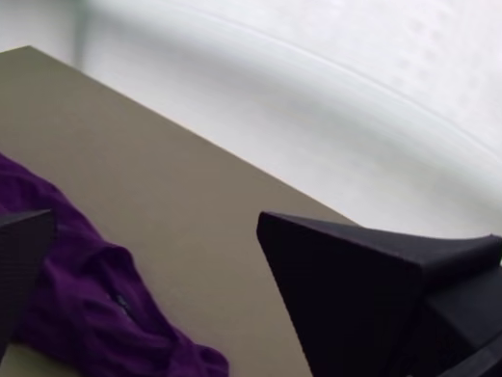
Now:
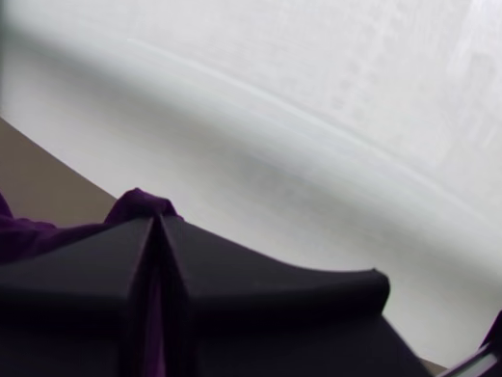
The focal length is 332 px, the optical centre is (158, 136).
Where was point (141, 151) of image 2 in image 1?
[205, 100]
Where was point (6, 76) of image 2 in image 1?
[89, 49]
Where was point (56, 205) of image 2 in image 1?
[140, 134]
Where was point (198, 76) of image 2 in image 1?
[249, 37]
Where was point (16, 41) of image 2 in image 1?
[98, 20]
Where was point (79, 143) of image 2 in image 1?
[153, 98]
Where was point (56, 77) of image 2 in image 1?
[135, 45]
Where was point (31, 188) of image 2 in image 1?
[119, 123]
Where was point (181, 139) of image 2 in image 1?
[237, 86]
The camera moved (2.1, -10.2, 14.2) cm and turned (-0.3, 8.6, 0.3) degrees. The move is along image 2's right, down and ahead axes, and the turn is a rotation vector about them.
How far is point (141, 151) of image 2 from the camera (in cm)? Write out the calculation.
Same point in image 1: (205, 100)
Lens distortion: small
Corrected for the turn = (205, 100) rotated by (0.3, -8.6, -0.3) degrees = (155, 98)
Shift in y = 98 - 151 = -53 px
Pixels from centre = 98 - 136 = -38 px
Depth = (focal length * move down - pixels from centre * move ahead) / shift = (332 * (-10.2) - (-38) * 14.2) / (-53) = (-3386.4 - (-539.6)) / (-53) = -2846.8 / (-53) = 53.7 cm
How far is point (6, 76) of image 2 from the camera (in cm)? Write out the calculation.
Same point in image 1: (89, 49)
Lens distortion: too large to triangulate
Depth by eye: about 63.6 cm
